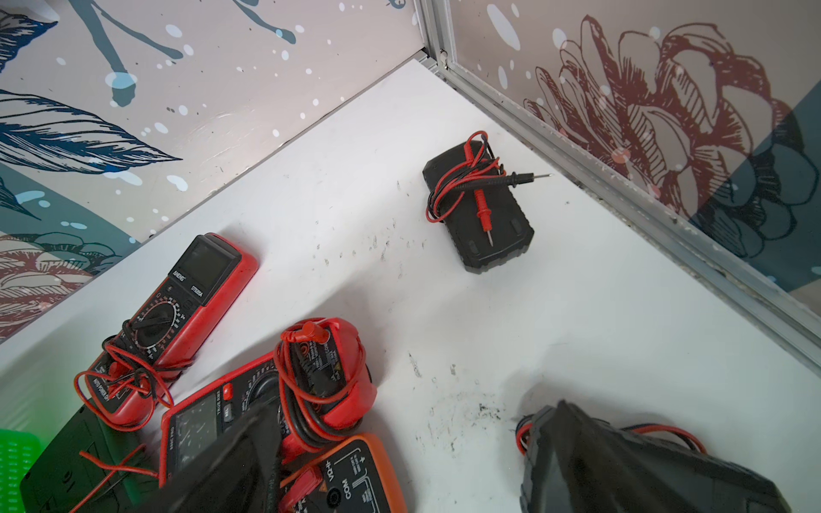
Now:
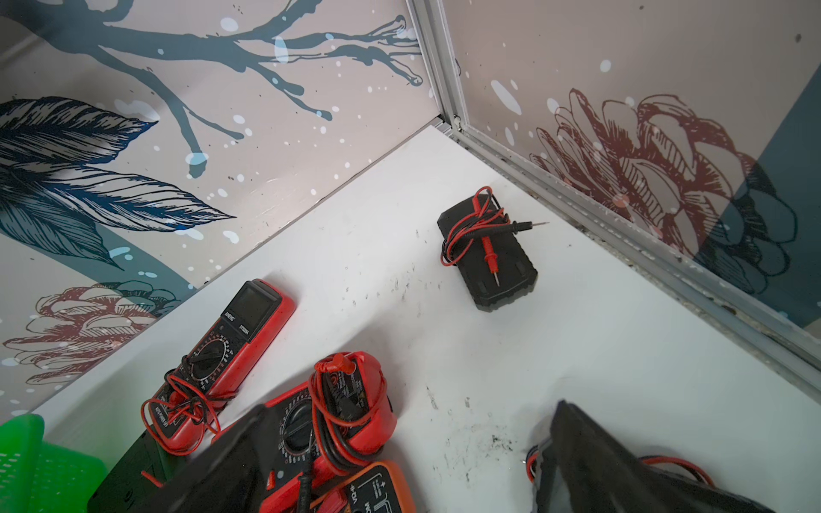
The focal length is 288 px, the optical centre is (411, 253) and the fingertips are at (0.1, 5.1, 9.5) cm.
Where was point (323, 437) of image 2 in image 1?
[292, 413]
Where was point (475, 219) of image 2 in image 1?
[467, 170]
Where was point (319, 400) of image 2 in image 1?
[287, 373]
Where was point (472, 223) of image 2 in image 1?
[463, 173]
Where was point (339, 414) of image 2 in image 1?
[311, 389]
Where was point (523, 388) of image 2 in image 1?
[514, 355]
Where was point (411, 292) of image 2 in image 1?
[392, 250]
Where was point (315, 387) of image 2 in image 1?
[281, 359]
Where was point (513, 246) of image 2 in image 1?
[508, 201]
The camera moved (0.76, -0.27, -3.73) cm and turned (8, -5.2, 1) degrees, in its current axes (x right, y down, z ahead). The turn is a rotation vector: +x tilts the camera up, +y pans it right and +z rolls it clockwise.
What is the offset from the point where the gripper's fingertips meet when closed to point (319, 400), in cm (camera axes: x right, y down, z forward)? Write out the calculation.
Match in image 1: (287, 373)
Lens distortion: small, but non-square pixels can throw off triangulation
Depth by eye ≈ 23.9 cm
Right of the camera ≈ -7.7 cm
Down from the camera ≈ 11.4 cm
Offset = (right, down, depth) - fingertips = (-7.7, 11.4, 23.9) - (0.1, 5.1, 9.5) = (-7.8, 6.3, 14.4) cm
Would closing now pinch that exact spot? no
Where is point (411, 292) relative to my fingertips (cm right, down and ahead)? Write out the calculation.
Match in image 1: (392, 250)
Lens distortion: small
Without the rotation = (392, 250) rotated by (-8, 5.2, -1) degrees = (418, 291)
Disparity in x = 418 - 411 = 7 px, too small to triangulate
Depth by eye ≈ 34.3 cm
Right of the camera ≈ 0.0 cm
Down from the camera ≈ 4.3 cm
Offset = (right, down, depth) - fingertips = (0.0, 4.3, 34.3) - (0.1, 5.1, 9.5) = (-0.1, -0.8, 24.8) cm
Would closing now pinch that exact spot? no
